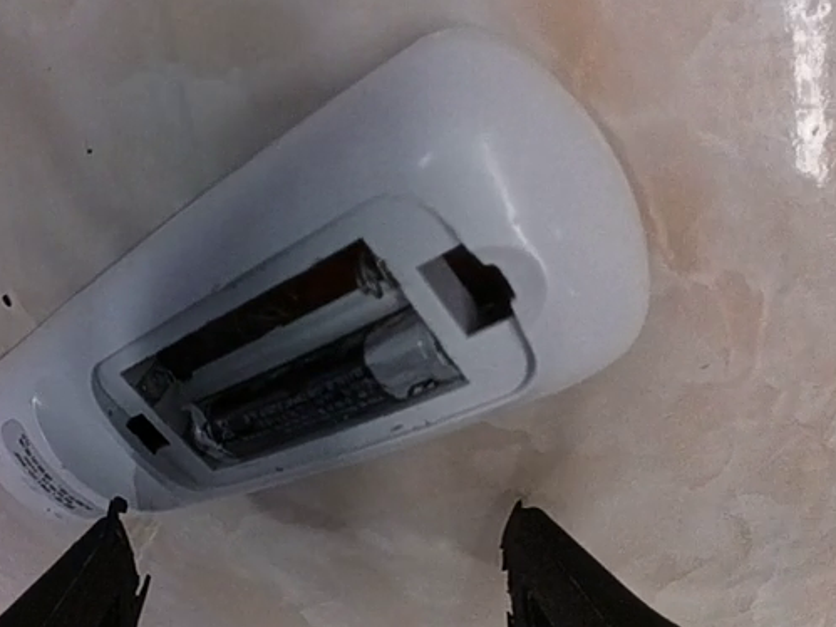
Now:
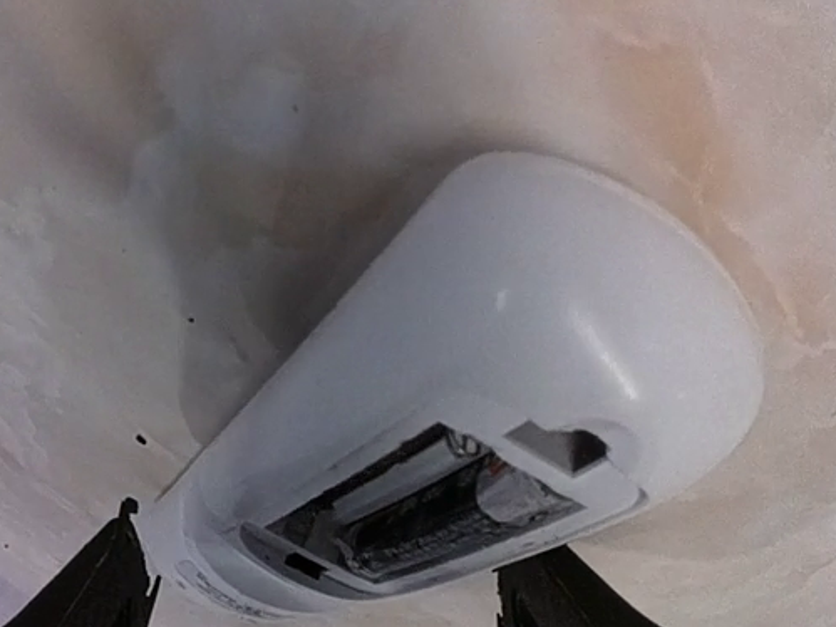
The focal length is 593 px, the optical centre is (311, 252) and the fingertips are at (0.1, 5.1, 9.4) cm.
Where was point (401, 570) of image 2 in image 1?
[251, 450]
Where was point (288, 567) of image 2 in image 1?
[129, 431]
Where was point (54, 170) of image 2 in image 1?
out of view
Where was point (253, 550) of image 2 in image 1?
[99, 401]
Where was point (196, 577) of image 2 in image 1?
[18, 443]
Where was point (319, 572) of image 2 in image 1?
[158, 445]
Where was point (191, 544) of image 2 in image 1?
[30, 392]
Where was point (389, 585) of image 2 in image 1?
[229, 473]
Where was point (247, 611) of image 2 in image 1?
[59, 496]
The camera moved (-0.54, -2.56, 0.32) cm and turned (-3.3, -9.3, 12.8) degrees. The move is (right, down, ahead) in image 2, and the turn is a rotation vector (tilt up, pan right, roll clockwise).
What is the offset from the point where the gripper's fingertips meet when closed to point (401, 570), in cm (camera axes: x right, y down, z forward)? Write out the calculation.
In image 1: (251, 450)
Lens distortion: too large to triangulate
Depth by eye ≈ 8.2 cm
Right of the camera ≈ 1.4 cm
Down from the camera ≈ 4.9 cm
From the fingertips = (right, down, depth) - fingertips = (1.4, 4.9, 8.2) - (0.1, 5.1, 9.4) = (1.3, -0.2, -1.2) cm
Is that point where the fingertips would close? yes
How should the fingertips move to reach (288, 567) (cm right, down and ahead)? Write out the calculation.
In image 1: (129, 431)
Lens distortion: too large to triangulate
Depth by eye ≈ 9.0 cm
Right of the camera ≈ -0.4 cm
Down from the camera ≈ 5.3 cm
From the fingertips = (right, down, depth) - fingertips = (-0.4, 5.3, 9.0) - (0.1, 5.1, 9.4) = (-0.5, 0.2, -0.4) cm
Is that point where the fingertips would close? yes
